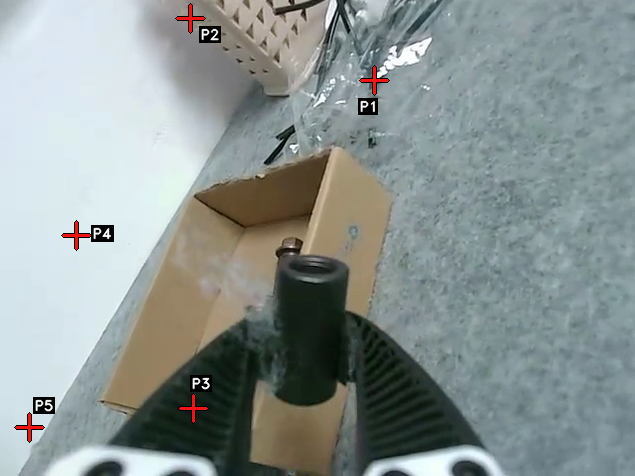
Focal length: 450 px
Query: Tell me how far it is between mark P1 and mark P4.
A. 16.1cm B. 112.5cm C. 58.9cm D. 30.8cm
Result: D
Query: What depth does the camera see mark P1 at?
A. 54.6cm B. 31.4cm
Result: B
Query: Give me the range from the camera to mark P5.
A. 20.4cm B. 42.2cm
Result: B
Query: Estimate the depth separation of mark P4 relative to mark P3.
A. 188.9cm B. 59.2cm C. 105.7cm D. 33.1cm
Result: D
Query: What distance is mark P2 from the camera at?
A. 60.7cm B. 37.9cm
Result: B
